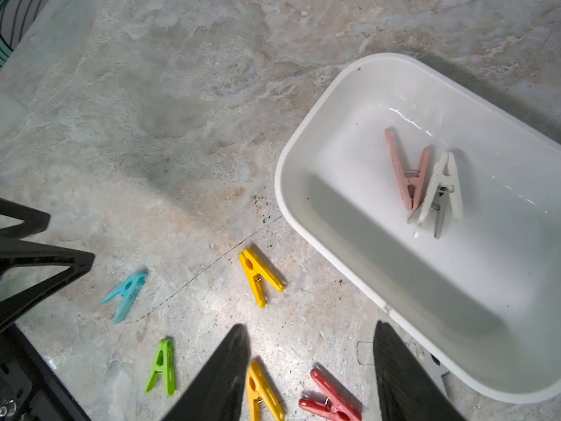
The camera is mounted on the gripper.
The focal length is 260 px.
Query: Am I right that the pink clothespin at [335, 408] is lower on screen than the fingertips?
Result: Yep.
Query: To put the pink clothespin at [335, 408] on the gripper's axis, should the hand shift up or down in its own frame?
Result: down
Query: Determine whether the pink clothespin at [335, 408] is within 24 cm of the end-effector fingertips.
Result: Yep.
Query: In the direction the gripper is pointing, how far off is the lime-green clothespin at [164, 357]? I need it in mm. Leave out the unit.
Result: 103
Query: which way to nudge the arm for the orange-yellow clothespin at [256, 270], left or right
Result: left
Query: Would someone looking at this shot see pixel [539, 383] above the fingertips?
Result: Nope.
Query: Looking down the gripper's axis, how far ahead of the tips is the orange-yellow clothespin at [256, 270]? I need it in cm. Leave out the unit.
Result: 13.7
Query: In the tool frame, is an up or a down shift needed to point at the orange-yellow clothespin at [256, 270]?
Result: down
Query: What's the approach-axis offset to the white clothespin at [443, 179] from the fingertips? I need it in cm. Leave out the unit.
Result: 16.3
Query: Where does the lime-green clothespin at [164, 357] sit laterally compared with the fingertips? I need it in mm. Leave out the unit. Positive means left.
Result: 146
